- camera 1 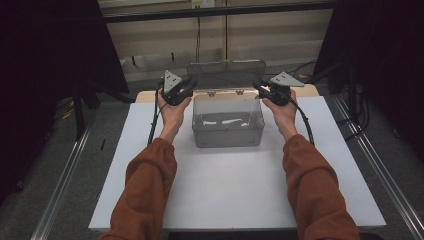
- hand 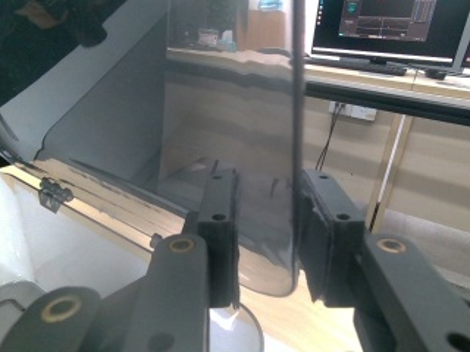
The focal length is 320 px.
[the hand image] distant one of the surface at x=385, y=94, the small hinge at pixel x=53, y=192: the surface at x=385, y=94
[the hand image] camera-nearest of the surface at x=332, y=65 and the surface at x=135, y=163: the surface at x=135, y=163
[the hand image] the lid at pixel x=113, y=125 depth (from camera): 15 cm
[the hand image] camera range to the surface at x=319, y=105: 123 cm
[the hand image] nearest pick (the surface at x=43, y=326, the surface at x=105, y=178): the surface at x=43, y=326
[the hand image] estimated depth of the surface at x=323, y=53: 153 cm
